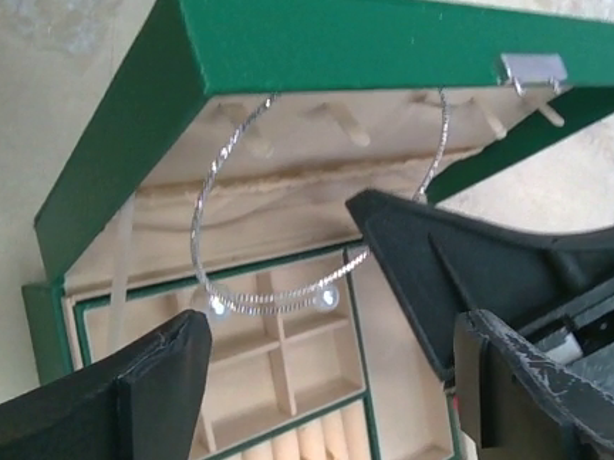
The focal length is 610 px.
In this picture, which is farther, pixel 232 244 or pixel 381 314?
pixel 381 314

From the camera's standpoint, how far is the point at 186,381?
131 mm

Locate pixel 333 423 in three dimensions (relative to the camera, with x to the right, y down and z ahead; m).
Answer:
(0.016, 0.108, 0.343)

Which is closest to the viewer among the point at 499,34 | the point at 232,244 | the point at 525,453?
the point at 525,453

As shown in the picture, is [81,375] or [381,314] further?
[381,314]

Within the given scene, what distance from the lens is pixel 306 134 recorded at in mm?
232

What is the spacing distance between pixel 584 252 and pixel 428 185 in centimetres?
16.8

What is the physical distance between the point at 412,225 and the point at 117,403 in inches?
6.43

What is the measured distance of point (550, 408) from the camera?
0.276 ft

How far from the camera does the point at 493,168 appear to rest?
1.119ft

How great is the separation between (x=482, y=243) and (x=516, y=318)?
0.031 meters

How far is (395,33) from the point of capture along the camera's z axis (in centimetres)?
16.2

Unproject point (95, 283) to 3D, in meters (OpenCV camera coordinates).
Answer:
(-0.090, 0.023, 0.275)

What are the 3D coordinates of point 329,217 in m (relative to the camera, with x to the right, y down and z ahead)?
(0.013, -0.007, 0.345)

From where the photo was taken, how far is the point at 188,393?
13.1 centimetres

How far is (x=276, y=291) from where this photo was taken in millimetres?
337

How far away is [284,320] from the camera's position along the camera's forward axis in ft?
1.120

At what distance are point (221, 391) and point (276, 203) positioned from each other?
101mm

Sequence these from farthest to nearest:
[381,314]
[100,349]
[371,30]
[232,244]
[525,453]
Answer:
[381,314]
[232,244]
[100,349]
[371,30]
[525,453]

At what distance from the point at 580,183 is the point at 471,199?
174 millimetres

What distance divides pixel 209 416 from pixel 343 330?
0.292ft

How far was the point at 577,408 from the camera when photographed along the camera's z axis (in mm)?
84

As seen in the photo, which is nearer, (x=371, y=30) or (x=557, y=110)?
(x=371, y=30)
